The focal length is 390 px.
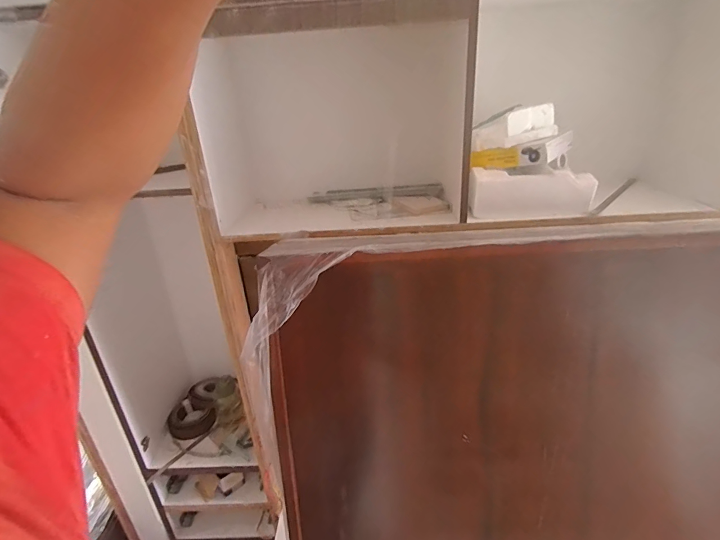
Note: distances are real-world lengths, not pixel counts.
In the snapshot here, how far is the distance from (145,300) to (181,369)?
0.346 meters

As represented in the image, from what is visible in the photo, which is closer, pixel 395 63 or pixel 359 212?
pixel 395 63

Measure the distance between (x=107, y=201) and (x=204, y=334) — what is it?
1610 millimetres

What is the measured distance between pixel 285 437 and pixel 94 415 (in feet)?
2.989

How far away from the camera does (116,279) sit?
56.98 inches

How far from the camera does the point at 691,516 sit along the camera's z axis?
3.192ft

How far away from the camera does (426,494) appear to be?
3.414 feet

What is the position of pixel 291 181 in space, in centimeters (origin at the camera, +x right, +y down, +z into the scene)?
(-22.6, -28.9, 128.2)

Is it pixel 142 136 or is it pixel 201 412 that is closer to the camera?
pixel 142 136

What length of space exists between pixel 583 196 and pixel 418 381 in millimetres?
652

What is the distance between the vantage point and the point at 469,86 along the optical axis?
0.934 meters

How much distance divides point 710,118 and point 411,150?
2.577 feet

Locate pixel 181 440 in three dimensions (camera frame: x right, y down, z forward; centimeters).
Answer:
(-71.2, 68.3, 156.3)

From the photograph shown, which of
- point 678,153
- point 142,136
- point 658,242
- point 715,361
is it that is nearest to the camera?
point 142,136

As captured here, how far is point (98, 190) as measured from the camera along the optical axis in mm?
268

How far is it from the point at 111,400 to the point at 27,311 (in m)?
1.396

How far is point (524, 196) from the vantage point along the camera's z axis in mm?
1036

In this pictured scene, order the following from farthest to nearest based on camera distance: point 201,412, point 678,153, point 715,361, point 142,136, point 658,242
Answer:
point 201,412 > point 678,153 > point 715,361 > point 658,242 > point 142,136

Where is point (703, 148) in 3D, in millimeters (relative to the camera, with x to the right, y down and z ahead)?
(933, -329, 1060)

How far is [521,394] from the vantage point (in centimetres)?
72.6

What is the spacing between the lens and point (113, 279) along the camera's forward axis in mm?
1430

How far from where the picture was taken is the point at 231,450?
149.2 cm
